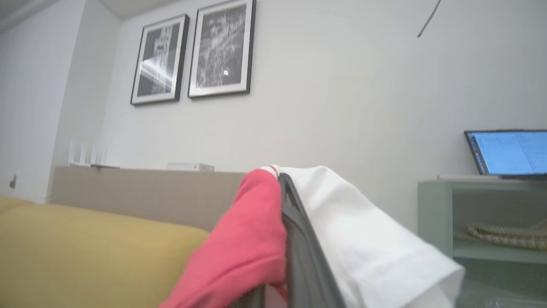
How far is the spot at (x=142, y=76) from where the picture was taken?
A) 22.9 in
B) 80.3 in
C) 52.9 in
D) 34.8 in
C)

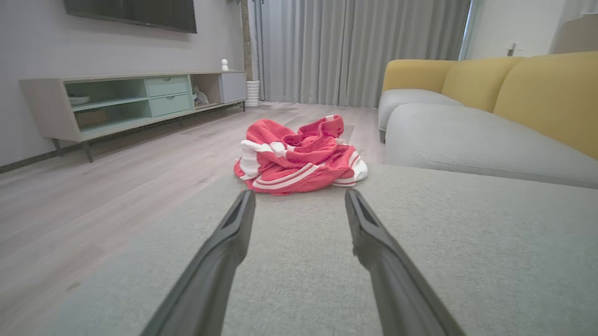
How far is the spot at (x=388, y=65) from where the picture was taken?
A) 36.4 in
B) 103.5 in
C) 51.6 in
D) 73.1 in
B)

